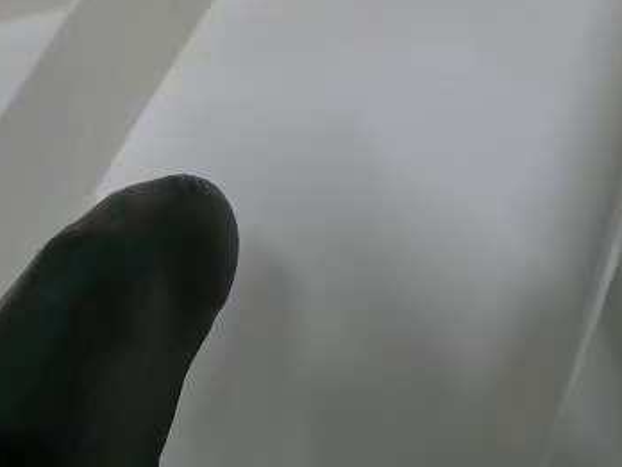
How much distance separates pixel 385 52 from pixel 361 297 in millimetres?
57

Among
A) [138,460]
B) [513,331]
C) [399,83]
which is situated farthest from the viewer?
[399,83]

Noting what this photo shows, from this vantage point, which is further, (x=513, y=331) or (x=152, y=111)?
(x=152, y=111)

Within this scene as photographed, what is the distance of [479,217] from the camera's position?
0.421ft

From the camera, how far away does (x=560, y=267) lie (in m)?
0.119

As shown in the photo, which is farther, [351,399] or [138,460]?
[351,399]

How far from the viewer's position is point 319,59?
0.158 metres

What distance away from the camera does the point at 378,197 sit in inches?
5.33

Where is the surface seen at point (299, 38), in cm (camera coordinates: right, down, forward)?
(-0.3, -4.5, 16.3)

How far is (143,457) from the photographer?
0.257 feet

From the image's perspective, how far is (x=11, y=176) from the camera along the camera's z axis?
0.139 metres

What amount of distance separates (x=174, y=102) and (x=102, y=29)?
2.1cm

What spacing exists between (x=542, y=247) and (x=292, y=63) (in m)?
0.071

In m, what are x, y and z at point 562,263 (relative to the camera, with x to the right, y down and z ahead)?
(0.042, 0.005, 0.119)

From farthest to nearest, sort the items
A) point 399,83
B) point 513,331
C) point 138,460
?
point 399,83 > point 513,331 > point 138,460

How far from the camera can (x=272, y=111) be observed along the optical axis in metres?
0.156

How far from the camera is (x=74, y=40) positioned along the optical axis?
0.145 meters

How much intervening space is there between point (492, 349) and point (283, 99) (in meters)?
0.072

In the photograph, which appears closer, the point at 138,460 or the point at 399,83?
the point at 138,460

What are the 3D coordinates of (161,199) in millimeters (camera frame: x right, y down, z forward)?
(-17, -4, 87)

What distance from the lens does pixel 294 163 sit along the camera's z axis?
147mm

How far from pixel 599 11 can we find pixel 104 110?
0.345 feet

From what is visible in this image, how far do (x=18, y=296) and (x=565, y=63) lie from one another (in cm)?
11.0
